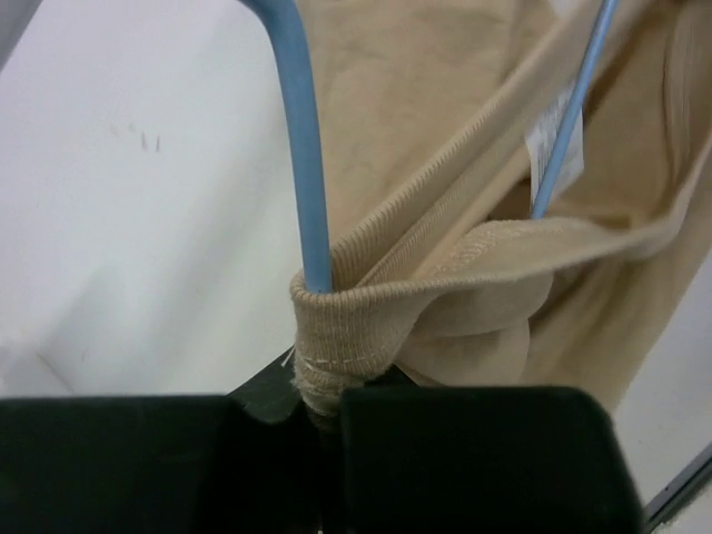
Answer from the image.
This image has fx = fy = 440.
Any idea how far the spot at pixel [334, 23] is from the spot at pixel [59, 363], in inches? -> 15.6 inches.
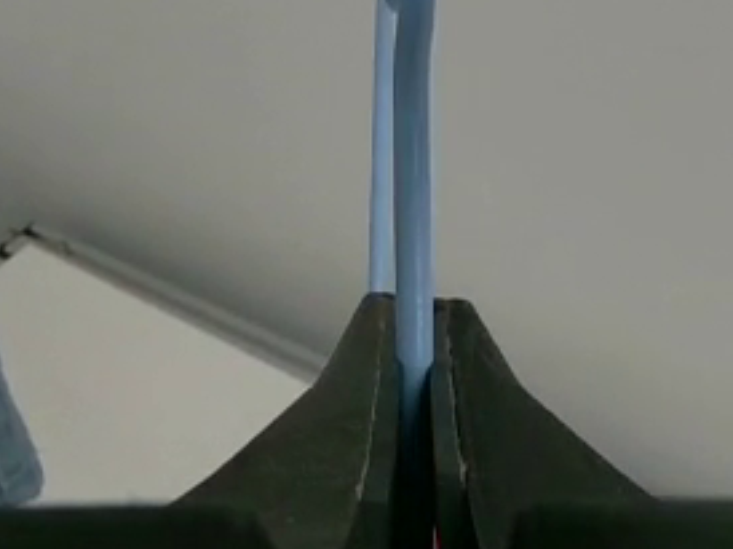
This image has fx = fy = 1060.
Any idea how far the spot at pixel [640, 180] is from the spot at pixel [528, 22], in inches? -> 4.5 inches.
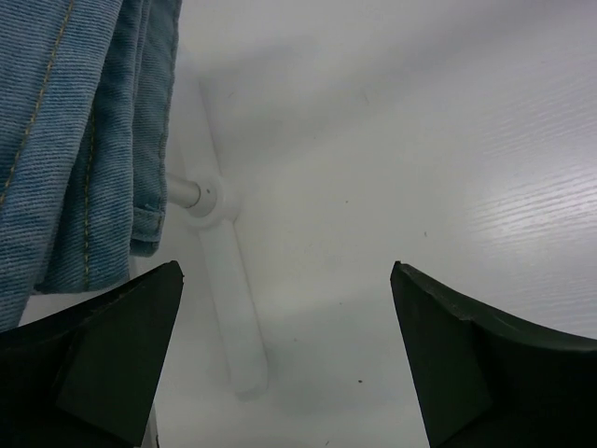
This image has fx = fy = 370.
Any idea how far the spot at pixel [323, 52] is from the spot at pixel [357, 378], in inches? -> 11.8 inches.
